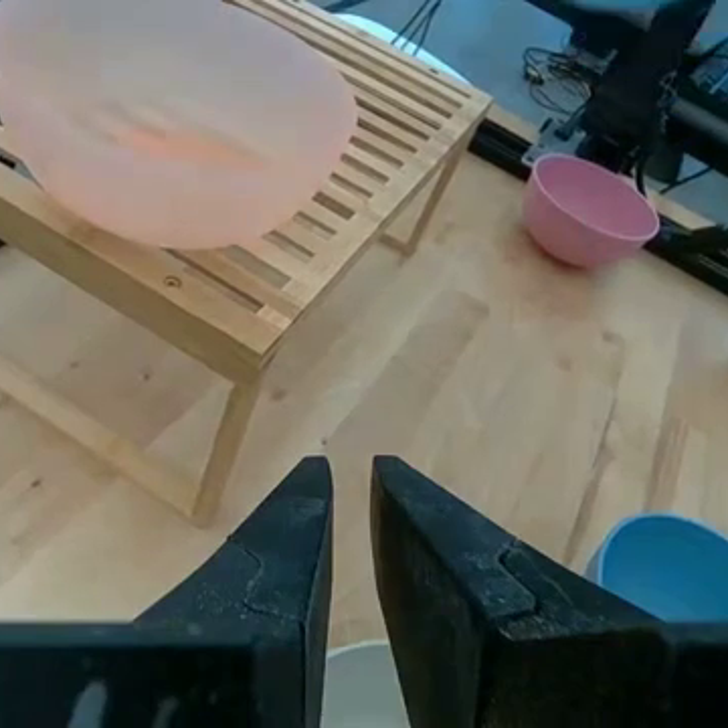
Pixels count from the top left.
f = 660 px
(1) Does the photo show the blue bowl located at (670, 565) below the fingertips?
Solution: yes
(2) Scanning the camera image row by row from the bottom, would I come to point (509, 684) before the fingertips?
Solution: yes
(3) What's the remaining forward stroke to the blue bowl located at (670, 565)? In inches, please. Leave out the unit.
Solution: 10.8
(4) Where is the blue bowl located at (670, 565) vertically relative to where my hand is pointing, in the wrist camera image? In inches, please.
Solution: down: 8.6
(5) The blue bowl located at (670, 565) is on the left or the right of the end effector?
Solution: right
